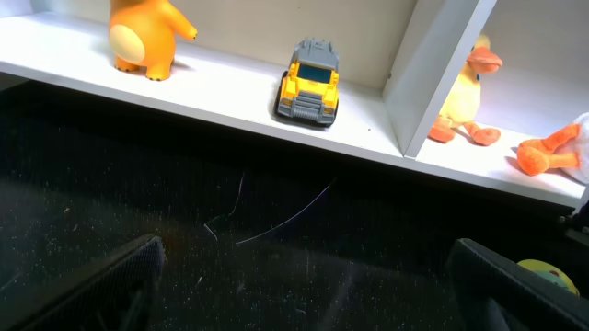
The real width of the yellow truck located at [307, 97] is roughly 2.1 in.
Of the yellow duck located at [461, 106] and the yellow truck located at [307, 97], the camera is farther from the yellow duck.
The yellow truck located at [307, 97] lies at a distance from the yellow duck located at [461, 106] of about 7.6 in.
